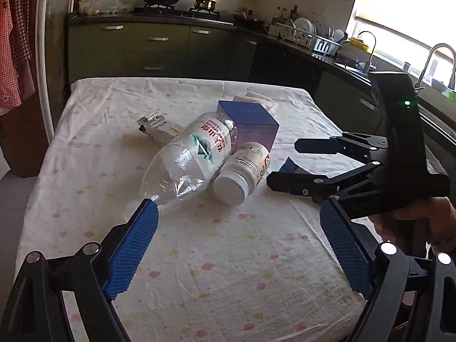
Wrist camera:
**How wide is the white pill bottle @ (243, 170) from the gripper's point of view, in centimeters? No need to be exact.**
About 4 cm across.

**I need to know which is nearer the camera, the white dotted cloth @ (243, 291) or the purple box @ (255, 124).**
The white dotted cloth is closer.

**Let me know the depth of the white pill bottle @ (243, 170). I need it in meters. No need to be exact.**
It's about 0.25 m away.

